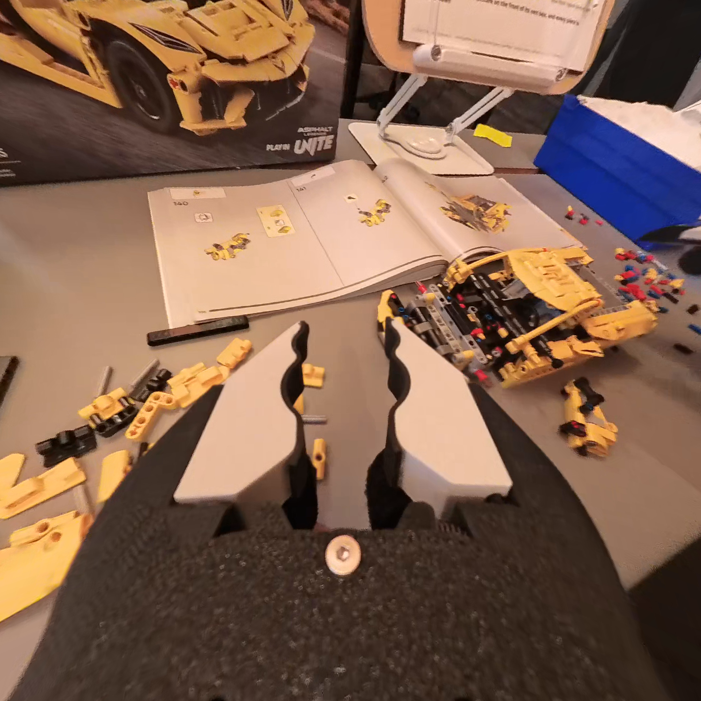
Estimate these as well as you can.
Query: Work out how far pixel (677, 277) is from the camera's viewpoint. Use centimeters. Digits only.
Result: 42.0
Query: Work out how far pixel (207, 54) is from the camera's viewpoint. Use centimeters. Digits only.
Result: 27.8
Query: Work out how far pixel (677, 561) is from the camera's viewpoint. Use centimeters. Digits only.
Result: 18.8
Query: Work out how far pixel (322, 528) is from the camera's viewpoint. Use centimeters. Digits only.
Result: 17.2
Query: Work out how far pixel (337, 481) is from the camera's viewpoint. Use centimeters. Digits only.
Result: 18.8
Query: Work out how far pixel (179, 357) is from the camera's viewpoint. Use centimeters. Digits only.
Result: 21.5
